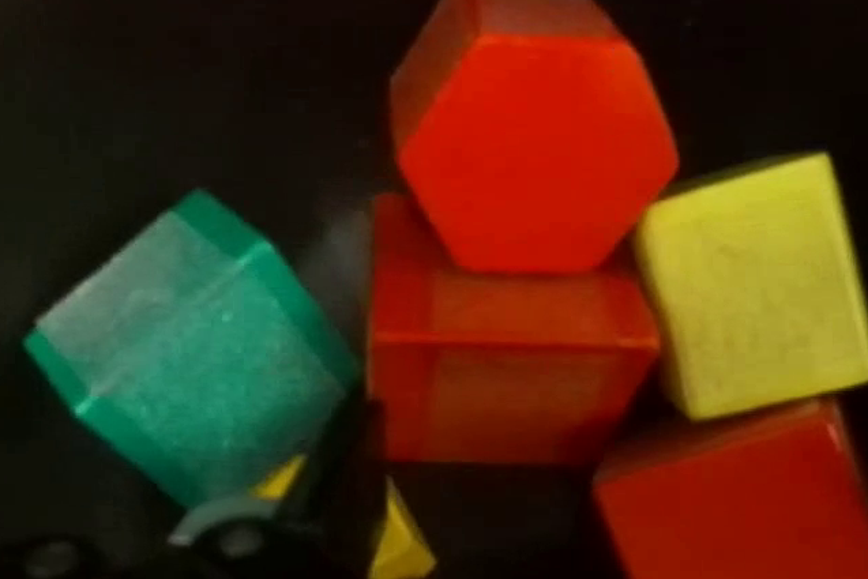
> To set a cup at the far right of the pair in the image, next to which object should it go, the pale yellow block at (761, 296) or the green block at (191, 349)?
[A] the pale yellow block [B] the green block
A
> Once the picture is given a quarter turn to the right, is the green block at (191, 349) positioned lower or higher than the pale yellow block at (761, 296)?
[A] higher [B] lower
A
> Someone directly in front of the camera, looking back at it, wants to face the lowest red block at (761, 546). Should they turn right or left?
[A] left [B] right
A
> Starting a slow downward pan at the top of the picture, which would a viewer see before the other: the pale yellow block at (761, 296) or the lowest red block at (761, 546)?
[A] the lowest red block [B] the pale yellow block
B
